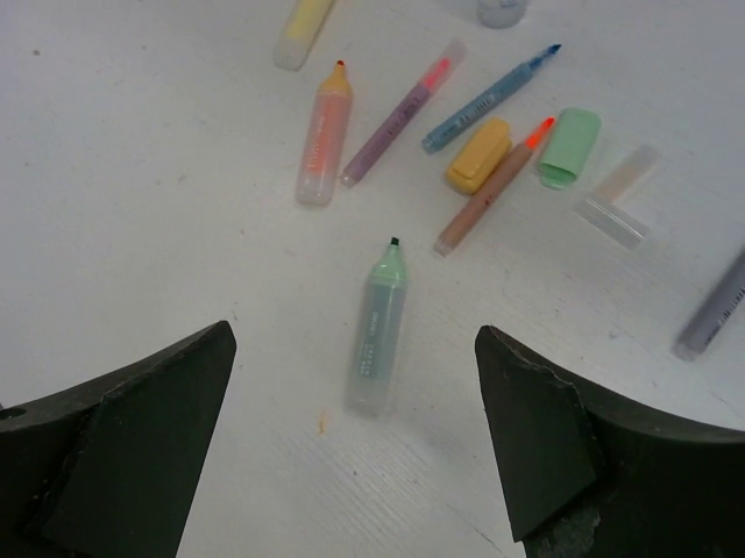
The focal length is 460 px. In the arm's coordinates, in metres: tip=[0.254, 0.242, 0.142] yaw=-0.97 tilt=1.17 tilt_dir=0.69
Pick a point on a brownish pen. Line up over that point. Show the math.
Brownish pen: pixel (518, 157)
Spot straight below the gripper: (405, 369)
Error right in the image ≈ 0.071 m
Error up in the image ≈ 0.122 m
Image right, in the arm's axes = (cos(yaw), sin(yaw)) = (cos(-0.97), sin(-0.97)) = (0.565, -0.825)
Image up, in the arm's axes = (-sin(yaw), cos(yaw)) = (0.825, 0.565)
Move = error right × image right + error up × image up = 0.071 × (0.565, -0.825) + 0.122 × (0.825, 0.565) = (0.141, 0.010) m
Goal = tip + move = (0.254, 0.242) + (0.141, 0.010) = (0.395, 0.252) m
Distance to move = √(0.141² + 0.010²) = 0.141 m
Lined up before moving (within 0.02 m)? 0.141 ≥ 0.02, so no
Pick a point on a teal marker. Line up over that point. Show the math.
Teal marker: pixel (370, 374)
Spot straight below the gripper: (405, 369)
Error right in the image ≈ -0.018 m
Error up in the image ≈ -0.003 m
Image right, in the arm's axes = (cos(yaw), sin(yaw)) = (cos(-0.97), sin(-0.97)) = (0.565, -0.825)
Image up, in the arm's axes = (-sin(yaw), cos(yaw)) = (0.825, 0.565)
Move = error right × image right + error up × image up = -0.018 × (0.565, -0.825) + (-0.003) × (0.825, 0.565) = (-0.013, 0.013) m
Goal = tip + move = (0.254, 0.242) + (-0.013, 0.013) = (0.241, 0.255) m
Distance to move = √((-0.013)² + 0.013²) = 0.018 m
Lined up before moving (within 0.02 m)? 0.018 < 0.02, so yes
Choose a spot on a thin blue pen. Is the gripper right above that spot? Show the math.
Thin blue pen: pixel (467, 116)
Spot straight below the gripper: (405, 369)
Error right in the image ≈ 0.043 m
Error up in the image ≈ 0.153 m
Image right, in the arm's axes = (cos(yaw), sin(yaw)) = (cos(-0.97), sin(-0.97)) = (0.565, -0.825)
Image up, in the arm's axes = (-sin(yaw), cos(yaw)) = (0.825, 0.565)
Move = error right × image right + error up × image up = 0.043 × (0.565, -0.825) + 0.153 × (0.825, 0.565) = (0.151, 0.051) m
Goal = tip + move = (0.254, 0.242) + (0.151, 0.051) = (0.405, 0.293) m
Distance to move = √(0.151² + 0.051²) = 0.159 m
Lined up (within 0.02 m)? 0.159 ≥ 0.02, so no
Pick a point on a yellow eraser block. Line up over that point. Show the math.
Yellow eraser block: pixel (490, 144)
Spot straight below the gripper: (405, 369)
Error right in the image ≈ 0.056 m
Error up in the image ≈ 0.128 m
Image right, in the arm's axes = (cos(yaw), sin(yaw)) = (cos(-0.97), sin(-0.97)) = (0.565, -0.825)
Image up, in the arm's axes = (-sin(yaw), cos(yaw)) = (0.825, 0.565)
Move = error right × image right + error up × image up = 0.056 × (0.565, -0.825) + 0.128 × (0.825, 0.565) = (0.137, 0.026) m
Goal = tip + move = (0.254, 0.242) + (0.137, 0.026) = (0.391, 0.268) m
Distance to move = √(0.137² + 0.026²) = 0.139 m
Lined up before moving (within 0.02 m)? 0.139 ≥ 0.02, so no
